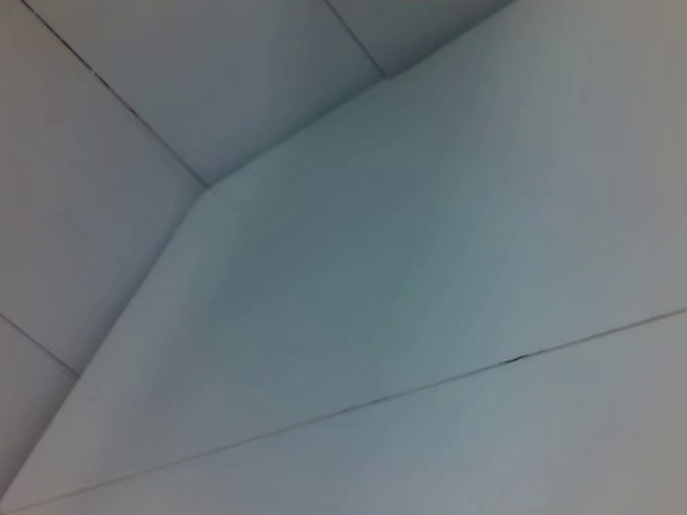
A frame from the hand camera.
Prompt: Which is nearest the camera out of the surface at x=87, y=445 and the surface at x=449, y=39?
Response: surface at x=87, y=445

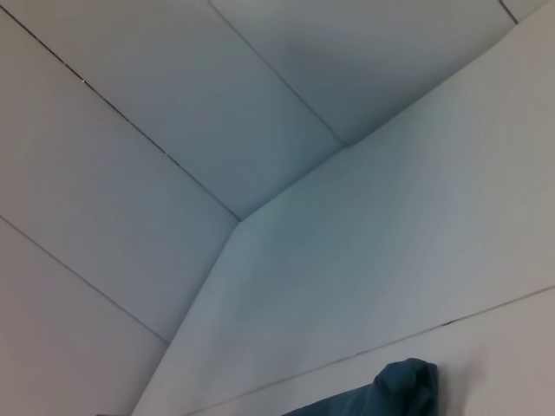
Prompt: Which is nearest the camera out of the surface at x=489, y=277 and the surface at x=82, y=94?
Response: surface at x=489, y=277

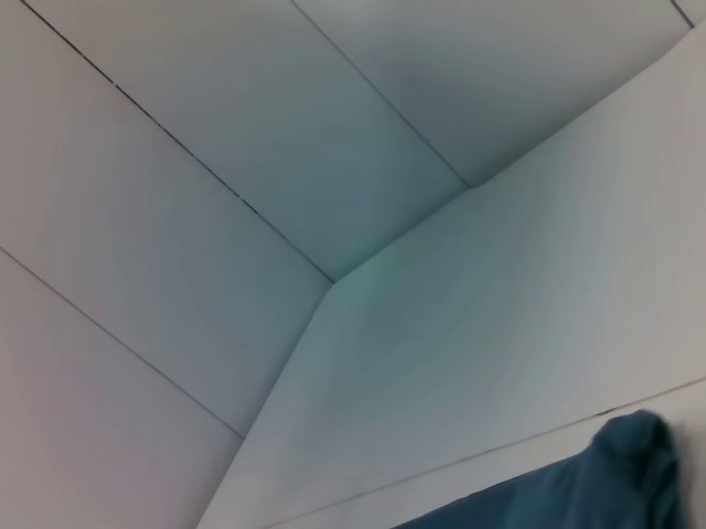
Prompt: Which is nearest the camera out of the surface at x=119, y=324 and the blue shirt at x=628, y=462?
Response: blue shirt at x=628, y=462

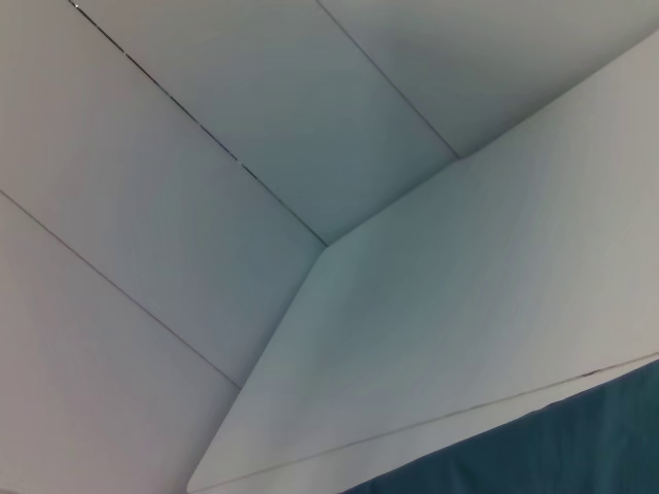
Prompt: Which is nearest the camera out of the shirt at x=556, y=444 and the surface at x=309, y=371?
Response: shirt at x=556, y=444

